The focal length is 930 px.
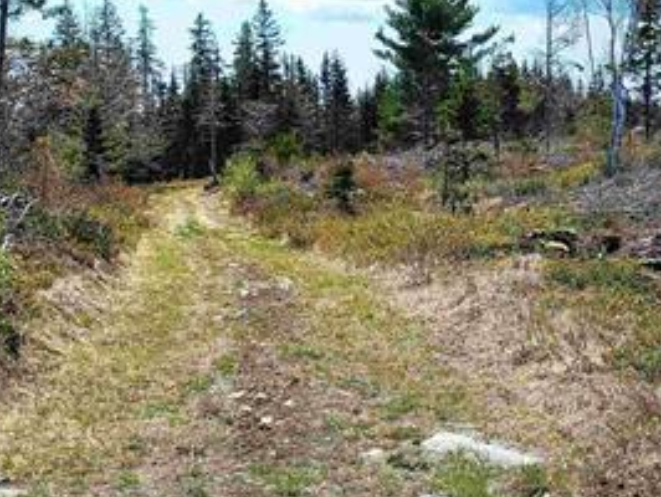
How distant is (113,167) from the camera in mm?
49471

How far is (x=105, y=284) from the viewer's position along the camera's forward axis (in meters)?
14.9

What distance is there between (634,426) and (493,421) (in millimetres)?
1412

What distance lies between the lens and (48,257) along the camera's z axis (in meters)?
14.1

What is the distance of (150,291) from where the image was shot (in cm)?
1537

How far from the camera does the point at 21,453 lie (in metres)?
7.46

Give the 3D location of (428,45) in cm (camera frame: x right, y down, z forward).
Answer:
(445, -954, 4438)

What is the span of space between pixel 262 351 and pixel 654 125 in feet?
167

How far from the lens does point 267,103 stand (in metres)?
63.9

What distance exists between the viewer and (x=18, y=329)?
395 inches

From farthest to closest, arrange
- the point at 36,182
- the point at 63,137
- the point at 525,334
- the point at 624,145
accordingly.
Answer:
the point at 624,145, the point at 63,137, the point at 36,182, the point at 525,334

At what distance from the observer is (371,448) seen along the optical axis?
785 cm

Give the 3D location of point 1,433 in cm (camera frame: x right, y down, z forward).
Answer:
(-285, 161, 782)

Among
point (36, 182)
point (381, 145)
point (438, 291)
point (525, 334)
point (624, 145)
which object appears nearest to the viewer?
point (525, 334)

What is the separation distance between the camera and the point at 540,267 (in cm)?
1300

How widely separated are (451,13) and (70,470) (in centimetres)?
3955

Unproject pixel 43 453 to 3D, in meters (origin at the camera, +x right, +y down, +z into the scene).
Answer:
(-2.37, 1.69, 7.49)

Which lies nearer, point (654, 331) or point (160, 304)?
point (654, 331)

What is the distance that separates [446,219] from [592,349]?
10.4m

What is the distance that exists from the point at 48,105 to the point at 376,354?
11.2 m

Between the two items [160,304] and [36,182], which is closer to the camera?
[160,304]

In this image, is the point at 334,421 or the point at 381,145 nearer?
the point at 334,421

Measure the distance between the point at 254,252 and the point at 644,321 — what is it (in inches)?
492
